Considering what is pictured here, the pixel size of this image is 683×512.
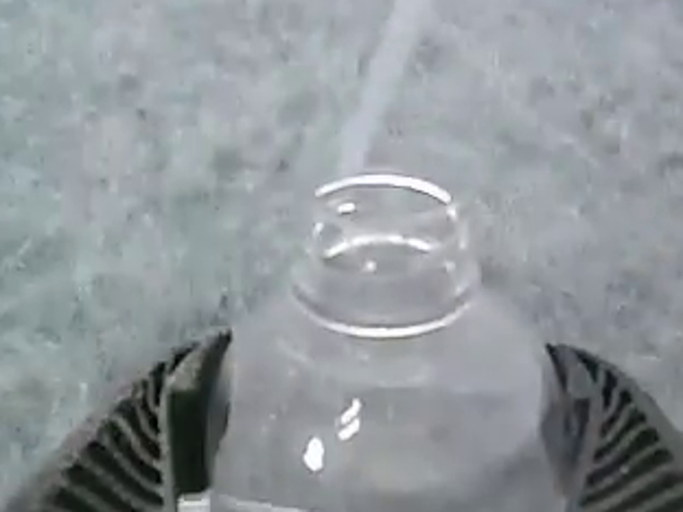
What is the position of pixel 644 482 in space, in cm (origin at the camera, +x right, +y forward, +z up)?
(3.1, 10.2, -2.3)

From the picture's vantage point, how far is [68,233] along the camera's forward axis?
0.859 feet

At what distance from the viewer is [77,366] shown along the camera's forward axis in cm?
24.5

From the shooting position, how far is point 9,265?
0.256 metres

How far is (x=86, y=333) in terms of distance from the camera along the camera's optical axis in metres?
0.249

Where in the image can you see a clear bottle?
(386,263)

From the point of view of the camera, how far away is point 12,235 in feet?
0.854

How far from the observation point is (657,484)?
0.102m

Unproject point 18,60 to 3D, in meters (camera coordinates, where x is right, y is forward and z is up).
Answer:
(-0.091, 0.287, 0.056)

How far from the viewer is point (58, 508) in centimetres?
10.0

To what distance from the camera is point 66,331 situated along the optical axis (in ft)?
0.818
